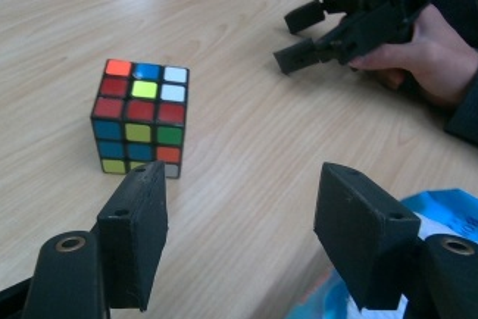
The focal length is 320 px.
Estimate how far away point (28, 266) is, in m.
0.187
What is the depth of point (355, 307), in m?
0.132
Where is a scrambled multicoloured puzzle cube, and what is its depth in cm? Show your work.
Location: (140, 106)
Edges: (91, 114), (184, 122)
Size in the image = sqrt((184 - 91)^2 + (122 - 114)^2) = 93 px
Actual size ≈ 5.4 cm
Distance = focal length * actual size / size in the image = 320 * 5.4 / 93 = 18.6 cm
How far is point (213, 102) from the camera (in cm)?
28.7
